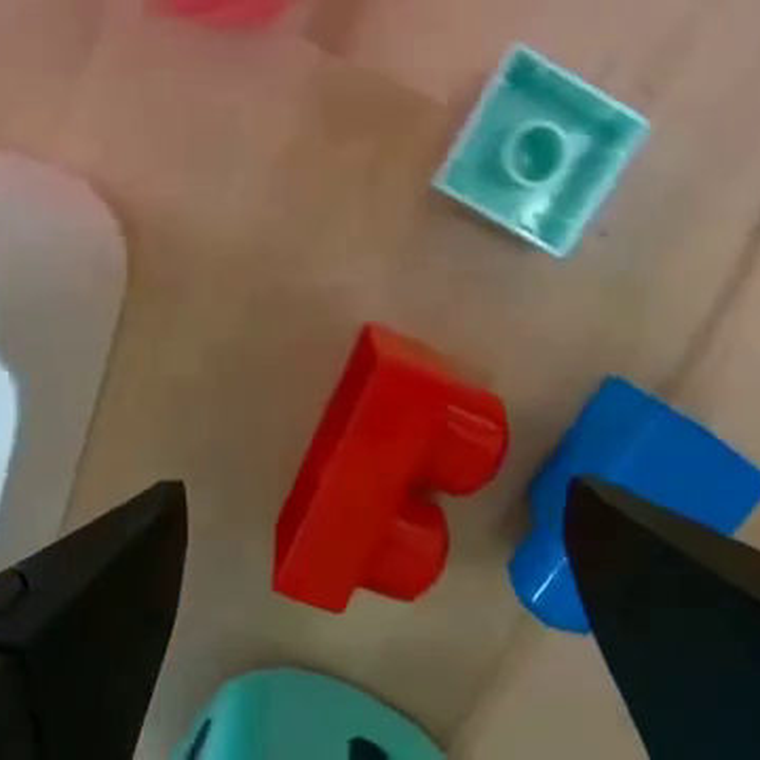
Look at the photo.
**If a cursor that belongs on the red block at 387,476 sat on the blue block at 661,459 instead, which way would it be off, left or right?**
Right.

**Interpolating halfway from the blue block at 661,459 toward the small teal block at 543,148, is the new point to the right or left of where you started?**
Left.

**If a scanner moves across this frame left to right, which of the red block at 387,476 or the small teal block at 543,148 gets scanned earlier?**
The red block.

